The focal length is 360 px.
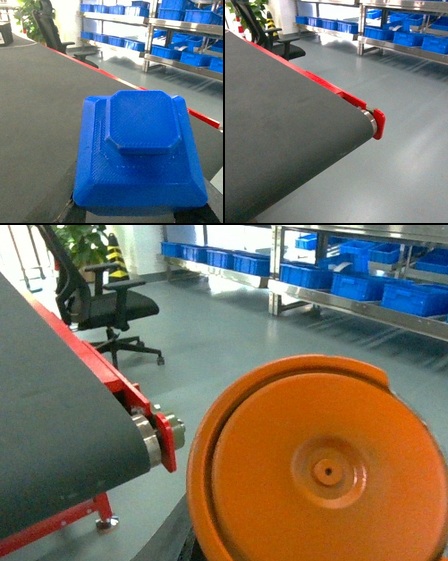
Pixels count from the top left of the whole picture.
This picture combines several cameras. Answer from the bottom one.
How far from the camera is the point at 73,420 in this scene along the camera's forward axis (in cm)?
52.6

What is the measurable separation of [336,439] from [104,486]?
1.559 ft

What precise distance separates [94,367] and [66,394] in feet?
0.337

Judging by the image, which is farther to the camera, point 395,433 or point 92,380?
point 92,380

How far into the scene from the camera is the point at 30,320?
36.62 inches

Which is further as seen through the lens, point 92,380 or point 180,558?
point 92,380

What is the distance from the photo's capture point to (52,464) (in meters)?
0.458

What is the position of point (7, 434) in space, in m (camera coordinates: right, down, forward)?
(-0.287, 0.056, 0.500)

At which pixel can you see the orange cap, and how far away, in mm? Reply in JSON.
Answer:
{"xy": [323, 486], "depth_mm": 65}

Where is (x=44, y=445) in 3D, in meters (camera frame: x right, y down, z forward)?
(-0.230, 0.068, 0.479)

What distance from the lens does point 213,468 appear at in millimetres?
66

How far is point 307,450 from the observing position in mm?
65

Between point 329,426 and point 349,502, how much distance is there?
0.047 feet

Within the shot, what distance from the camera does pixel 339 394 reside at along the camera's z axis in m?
0.065

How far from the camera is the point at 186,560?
6.9cm

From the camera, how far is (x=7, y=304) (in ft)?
3.429
